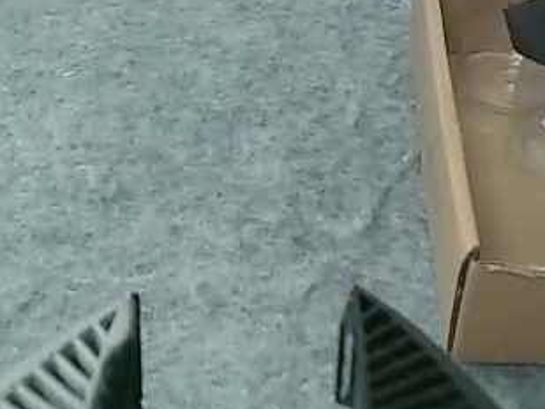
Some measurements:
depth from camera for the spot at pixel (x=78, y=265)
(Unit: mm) approx. 280 millimetres
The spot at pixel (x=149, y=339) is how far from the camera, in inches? approx. 10.1 inches
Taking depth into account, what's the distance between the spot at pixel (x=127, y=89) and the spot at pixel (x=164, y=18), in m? approx. 0.054 metres
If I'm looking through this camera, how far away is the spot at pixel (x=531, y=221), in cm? approx. 28.1 centimetres
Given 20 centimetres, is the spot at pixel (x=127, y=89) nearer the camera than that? nope
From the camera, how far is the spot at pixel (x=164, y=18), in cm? approx. 37.8 centimetres
